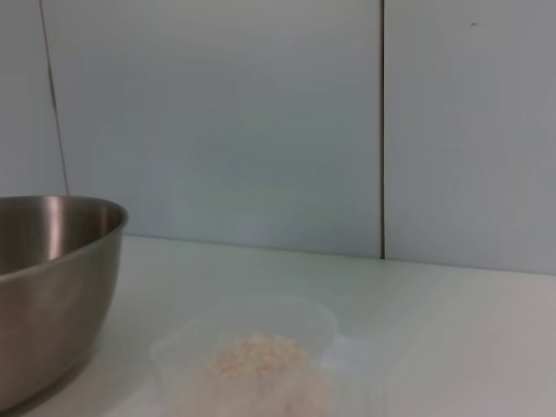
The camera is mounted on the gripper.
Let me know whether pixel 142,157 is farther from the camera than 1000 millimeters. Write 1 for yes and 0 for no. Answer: 0
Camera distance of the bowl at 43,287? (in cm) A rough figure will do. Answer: 26 centimeters.
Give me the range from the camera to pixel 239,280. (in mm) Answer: 477 millimeters.
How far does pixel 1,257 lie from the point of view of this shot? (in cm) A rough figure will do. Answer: 40 centimeters.
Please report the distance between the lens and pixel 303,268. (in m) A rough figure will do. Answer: 0.50 meters.
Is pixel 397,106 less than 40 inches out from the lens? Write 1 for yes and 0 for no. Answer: 1
